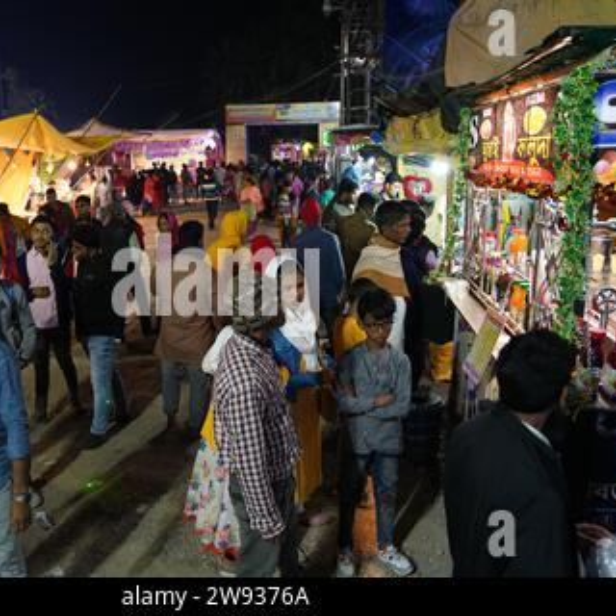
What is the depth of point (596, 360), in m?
3.832
